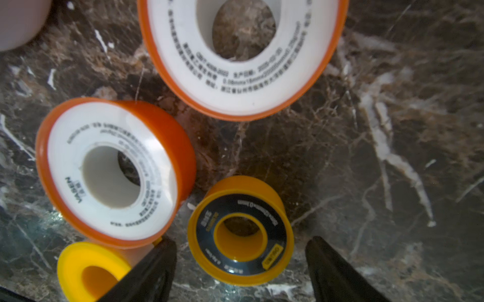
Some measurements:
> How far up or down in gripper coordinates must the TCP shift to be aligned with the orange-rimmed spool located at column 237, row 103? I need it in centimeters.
Up 7.3 cm.
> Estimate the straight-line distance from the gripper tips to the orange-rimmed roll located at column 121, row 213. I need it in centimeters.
6.6 cm.
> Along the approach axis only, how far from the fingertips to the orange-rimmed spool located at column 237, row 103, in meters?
0.006 m.
